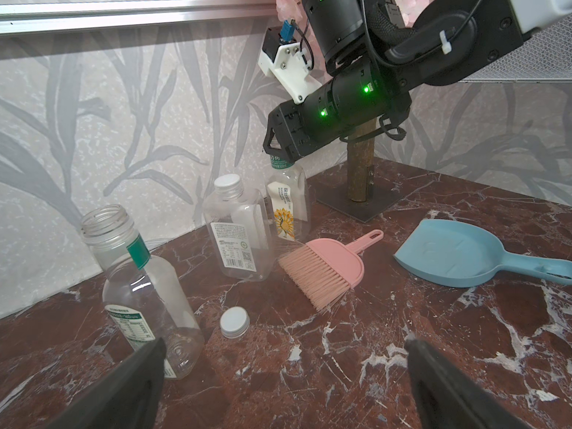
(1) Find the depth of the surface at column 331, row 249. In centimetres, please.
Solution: 44.4 cm
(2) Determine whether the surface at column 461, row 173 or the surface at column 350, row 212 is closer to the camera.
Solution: The surface at column 350, row 212
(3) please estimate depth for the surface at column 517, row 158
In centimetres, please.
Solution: 56.3 cm
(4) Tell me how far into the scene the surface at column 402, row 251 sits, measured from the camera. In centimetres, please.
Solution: 42.2 cm
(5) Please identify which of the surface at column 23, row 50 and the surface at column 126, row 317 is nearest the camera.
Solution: The surface at column 126, row 317
